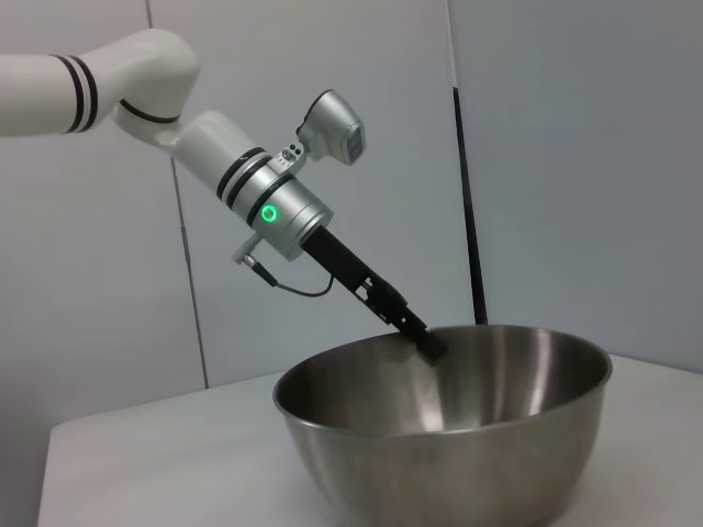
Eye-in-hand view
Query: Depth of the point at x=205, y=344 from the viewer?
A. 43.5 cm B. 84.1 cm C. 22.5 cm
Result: B
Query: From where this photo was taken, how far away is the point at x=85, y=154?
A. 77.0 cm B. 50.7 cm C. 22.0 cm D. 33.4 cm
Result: A
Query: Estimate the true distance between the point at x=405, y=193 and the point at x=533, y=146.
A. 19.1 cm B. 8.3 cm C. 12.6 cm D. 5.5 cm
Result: A
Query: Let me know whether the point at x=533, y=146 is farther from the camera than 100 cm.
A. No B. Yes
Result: A
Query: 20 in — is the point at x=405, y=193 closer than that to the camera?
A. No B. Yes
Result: A
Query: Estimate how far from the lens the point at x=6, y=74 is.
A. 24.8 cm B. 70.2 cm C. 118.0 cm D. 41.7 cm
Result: D
